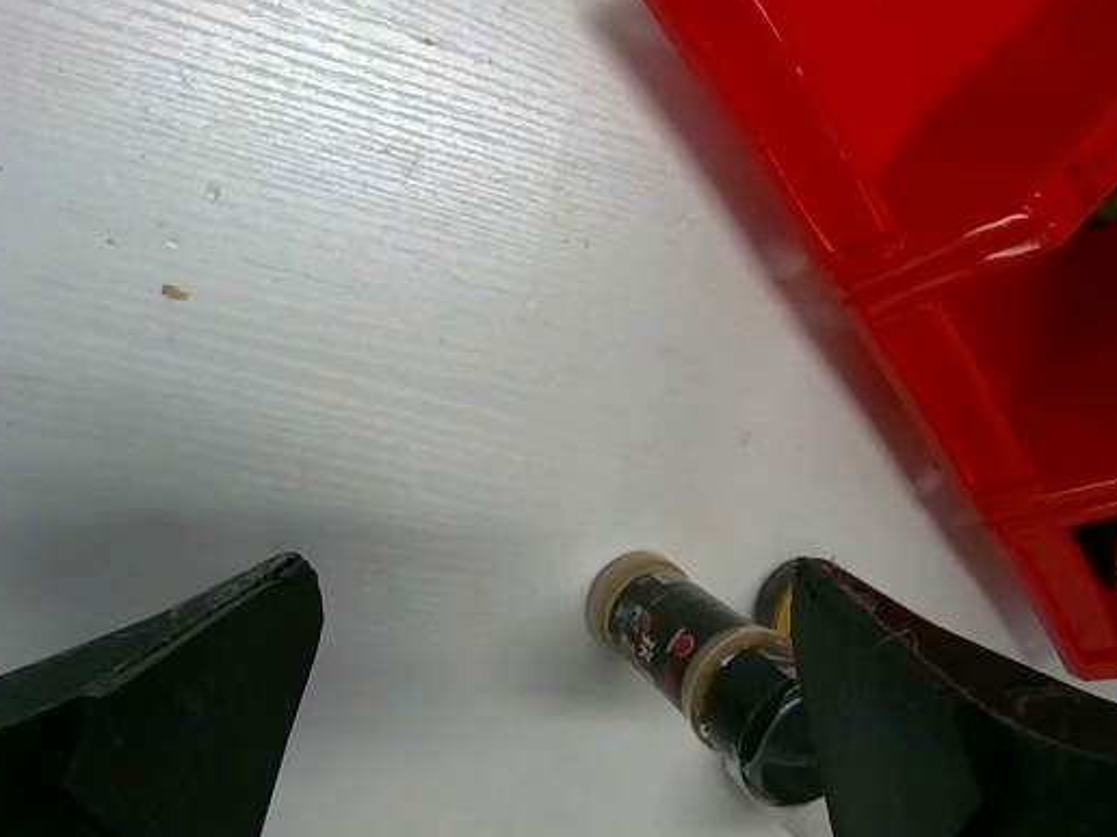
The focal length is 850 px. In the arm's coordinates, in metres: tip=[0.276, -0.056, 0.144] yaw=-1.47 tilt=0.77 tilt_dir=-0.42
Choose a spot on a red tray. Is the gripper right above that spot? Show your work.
Red tray: pixel (944, 111)
Where the gripper would land: (381, 443)
Error right in the picture ≈ 0.213 m
Error up in the picture ≈ 0.111 m
Picture right, in the arm's axes = (cos(yaw), sin(yaw)) = (cos(-1.47), sin(-1.47)) = (0.101, -0.995)
Picture up, in the arm's axes = (-sin(yaw), cos(yaw)) = (0.995, 0.101)
Move = error right × picture right + error up × picture up = 0.213 × (0.101, -0.995) + 0.111 × (0.995, 0.101) = (0.132, -0.201) m
Goal = tip + move = (0.276, -0.056) + (0.132, -0.201) = (0.408, -0.257) m
Length of the move = √(0.132² + (-0.201)²) = 0.240 m
Lined up (within 0.02 m)? 0.240 ≥ 0.02, so no
